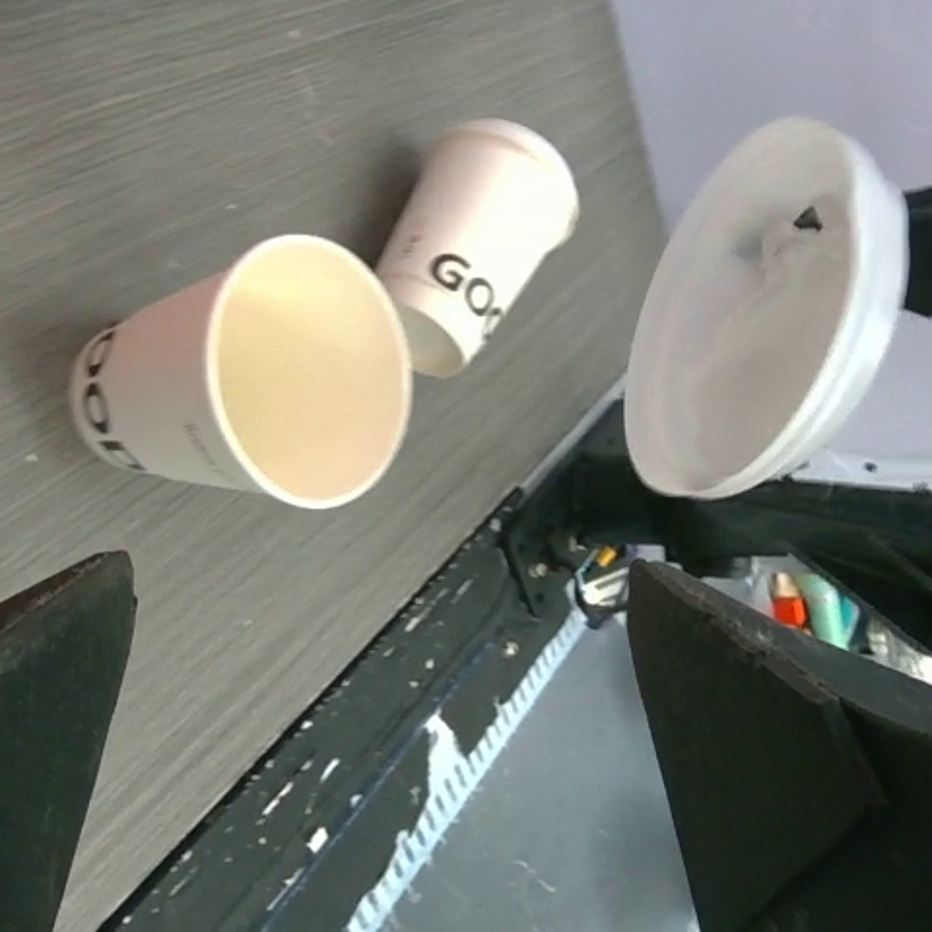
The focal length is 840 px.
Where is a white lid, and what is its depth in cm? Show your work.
Pixel: (777, 290)
Edges: (692, 495), (845, 137)
Size in pixels = √((845 - 692)² + (495 - 137)²) = 389 px
True size ≈ 8.1 cm
Depth = focal length × true size / size in pixels = 840 × 8.1 / 389 = 17.5 cm
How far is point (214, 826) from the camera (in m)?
0.371
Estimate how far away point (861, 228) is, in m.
0.159
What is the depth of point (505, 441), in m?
0.547
